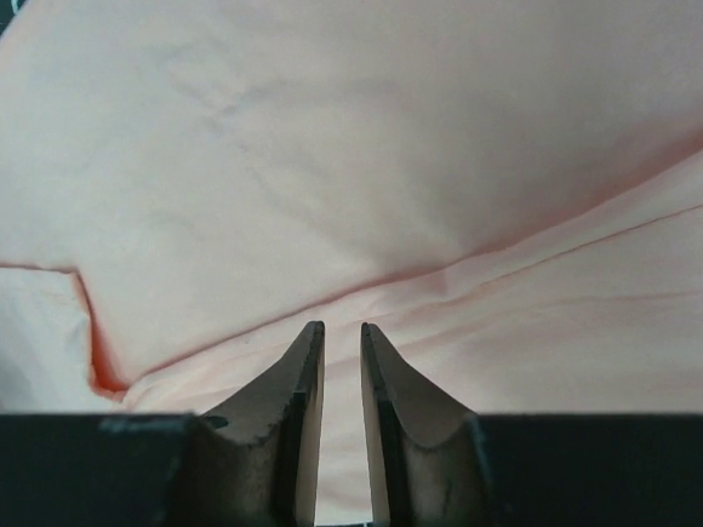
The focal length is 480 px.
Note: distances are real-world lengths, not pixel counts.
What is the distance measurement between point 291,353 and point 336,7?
13.6 cm

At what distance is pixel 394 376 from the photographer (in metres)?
0.10

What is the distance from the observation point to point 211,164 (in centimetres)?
23.2

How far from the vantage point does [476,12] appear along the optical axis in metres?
0.16

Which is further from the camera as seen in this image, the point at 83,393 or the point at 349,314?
the point at 83,393

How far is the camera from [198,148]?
0.23m

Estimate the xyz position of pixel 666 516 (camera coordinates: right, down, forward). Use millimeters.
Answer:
(20, 16, 30)

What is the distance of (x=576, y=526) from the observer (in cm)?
3.0

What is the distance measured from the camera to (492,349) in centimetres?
19.0

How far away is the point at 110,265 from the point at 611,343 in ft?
0.91

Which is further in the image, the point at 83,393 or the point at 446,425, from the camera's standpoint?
the point at 83,393

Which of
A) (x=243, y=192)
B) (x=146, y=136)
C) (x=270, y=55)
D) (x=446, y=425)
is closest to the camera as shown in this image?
(x=446, y=425)

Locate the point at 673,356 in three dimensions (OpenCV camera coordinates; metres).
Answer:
(0.110, 0.032, 0.162)

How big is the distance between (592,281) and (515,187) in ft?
0.14

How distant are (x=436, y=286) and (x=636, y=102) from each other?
92 millimetres

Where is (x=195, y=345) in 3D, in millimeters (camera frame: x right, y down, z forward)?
(-92, 49, 279)

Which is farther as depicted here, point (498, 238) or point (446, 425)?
point (498, 238)

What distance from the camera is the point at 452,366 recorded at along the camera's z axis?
0.655 feet

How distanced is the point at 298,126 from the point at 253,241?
6.2cm

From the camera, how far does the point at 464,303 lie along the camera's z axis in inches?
7.47

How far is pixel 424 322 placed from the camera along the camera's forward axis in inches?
7.88

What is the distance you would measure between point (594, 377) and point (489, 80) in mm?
114

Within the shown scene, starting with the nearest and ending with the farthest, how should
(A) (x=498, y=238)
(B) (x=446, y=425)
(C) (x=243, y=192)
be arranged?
(B) (x=446, y=425)
(A) (x=498, y=238)
(C) (x=243, y=192)
